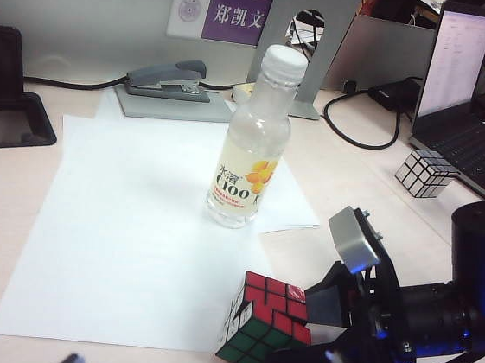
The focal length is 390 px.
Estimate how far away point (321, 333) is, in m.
0.395
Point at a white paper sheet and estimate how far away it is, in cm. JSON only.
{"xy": [133, 219], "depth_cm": 42.4}
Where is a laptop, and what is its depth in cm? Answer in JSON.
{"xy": [469, 98], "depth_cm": 98.3}
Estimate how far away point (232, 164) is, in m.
0.411
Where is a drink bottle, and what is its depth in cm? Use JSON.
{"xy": [251, 159], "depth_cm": 39.9}
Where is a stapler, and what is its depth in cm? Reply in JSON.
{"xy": [167, 77], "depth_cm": 60.9}
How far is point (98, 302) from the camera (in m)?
0.343
